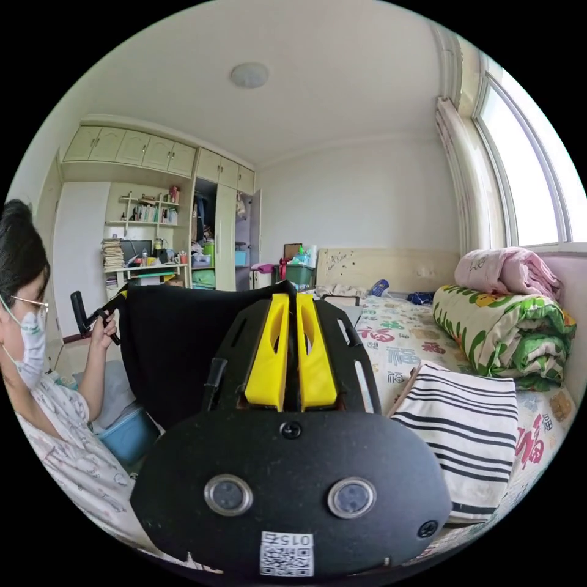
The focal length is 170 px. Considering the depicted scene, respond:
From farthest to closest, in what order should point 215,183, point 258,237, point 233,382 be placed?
point 258,237 → point 215,183 → point 233,382

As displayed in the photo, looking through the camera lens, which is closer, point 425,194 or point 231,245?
point 425,194

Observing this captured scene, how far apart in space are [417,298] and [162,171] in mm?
3386

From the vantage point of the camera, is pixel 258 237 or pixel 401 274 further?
pixel 258 237

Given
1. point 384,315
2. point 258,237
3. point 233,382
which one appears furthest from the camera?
point 258,237

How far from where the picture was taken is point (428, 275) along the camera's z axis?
1.66m

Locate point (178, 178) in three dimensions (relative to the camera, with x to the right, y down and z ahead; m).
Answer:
(-1.636, -1.695, 1.770)

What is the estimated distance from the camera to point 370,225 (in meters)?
1.96

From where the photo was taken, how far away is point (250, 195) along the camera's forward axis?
275.7cm

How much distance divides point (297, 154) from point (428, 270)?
2.65 metres

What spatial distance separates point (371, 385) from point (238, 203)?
3.23 meters

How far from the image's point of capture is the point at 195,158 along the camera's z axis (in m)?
1.79

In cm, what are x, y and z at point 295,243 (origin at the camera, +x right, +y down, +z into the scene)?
(2.0, -81.0, 250.1)

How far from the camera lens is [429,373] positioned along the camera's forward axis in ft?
1.07

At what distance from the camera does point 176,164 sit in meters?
1.61

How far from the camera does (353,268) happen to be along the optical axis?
2.08 meters

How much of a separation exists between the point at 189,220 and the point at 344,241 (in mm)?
2114

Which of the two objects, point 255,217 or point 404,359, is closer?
point 404,359

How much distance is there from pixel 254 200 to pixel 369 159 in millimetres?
2036

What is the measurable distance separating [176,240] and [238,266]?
112.0cm

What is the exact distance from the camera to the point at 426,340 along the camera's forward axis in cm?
67.9

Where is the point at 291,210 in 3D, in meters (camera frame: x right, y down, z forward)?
(-0.045, -1.354, 2.485)

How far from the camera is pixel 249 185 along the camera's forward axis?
2.71 metres
